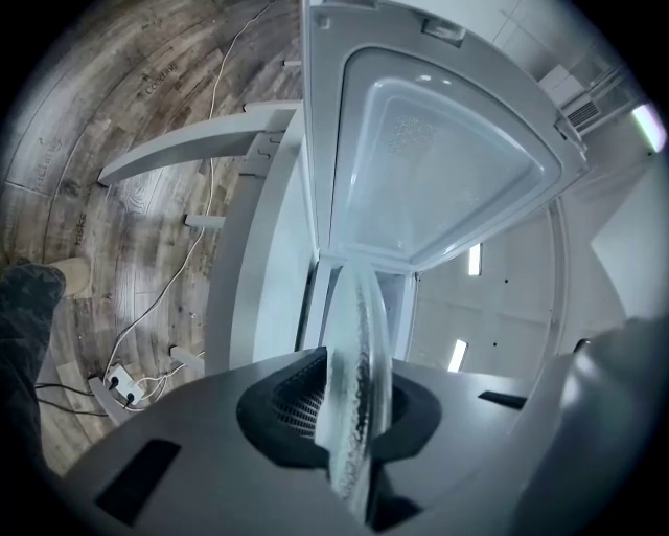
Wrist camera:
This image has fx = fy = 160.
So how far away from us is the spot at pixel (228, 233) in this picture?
13.9 cm.
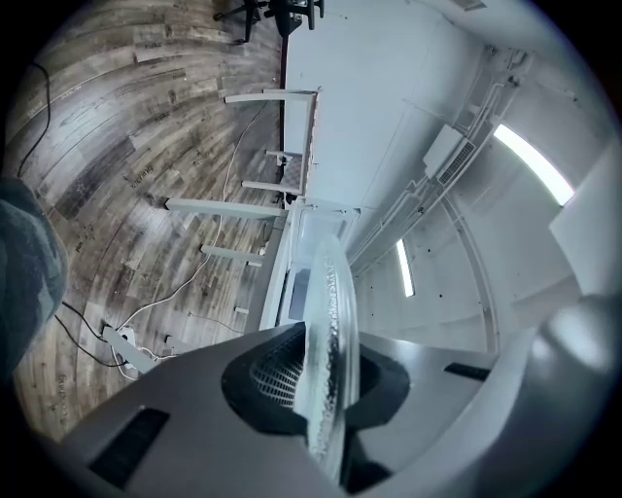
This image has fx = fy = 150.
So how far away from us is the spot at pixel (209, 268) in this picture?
116.4 cm.
